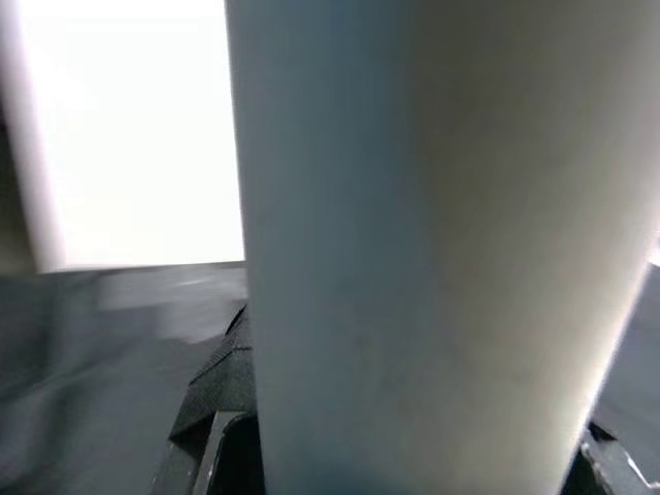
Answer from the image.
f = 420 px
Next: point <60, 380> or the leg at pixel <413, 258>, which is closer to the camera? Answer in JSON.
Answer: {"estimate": "leg at pixel <413, 258>"}
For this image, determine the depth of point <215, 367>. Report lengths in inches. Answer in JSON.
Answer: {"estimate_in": 2.9}
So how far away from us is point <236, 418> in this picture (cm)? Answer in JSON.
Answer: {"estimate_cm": 6.2}
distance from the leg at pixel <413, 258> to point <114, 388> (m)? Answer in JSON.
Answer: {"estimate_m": 0.270}
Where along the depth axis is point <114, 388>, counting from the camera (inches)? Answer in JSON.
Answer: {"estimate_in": 10.1}
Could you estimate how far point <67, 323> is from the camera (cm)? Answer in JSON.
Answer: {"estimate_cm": 30.3}
